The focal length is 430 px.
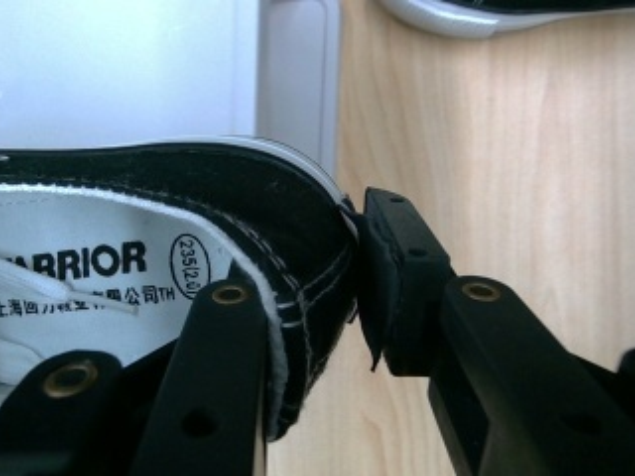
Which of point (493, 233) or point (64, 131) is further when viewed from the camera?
point (493, 233)

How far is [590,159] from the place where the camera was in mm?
294

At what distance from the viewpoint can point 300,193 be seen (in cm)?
10.7

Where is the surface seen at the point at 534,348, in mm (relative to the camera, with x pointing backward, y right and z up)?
(-65, 32, -16)

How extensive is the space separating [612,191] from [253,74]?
0.257 metres

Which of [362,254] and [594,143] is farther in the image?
[594,143]

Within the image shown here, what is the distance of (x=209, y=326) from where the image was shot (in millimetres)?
70

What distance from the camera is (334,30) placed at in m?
0.320

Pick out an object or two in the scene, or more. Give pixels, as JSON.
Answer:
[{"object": "held sneaker", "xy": [112, 248]}]

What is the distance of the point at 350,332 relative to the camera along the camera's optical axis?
1.098 ft

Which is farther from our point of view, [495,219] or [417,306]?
[495,219]

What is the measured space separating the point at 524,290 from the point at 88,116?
0.950 feet

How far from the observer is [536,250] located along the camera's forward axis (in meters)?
0.304

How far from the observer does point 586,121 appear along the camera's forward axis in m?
0.294

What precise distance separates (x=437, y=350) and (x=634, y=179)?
0.921ft

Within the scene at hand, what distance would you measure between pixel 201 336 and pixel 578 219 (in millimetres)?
303

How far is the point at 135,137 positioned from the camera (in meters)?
0.181

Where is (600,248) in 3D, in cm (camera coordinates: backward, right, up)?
(-29.5, 19.1, -0.7)
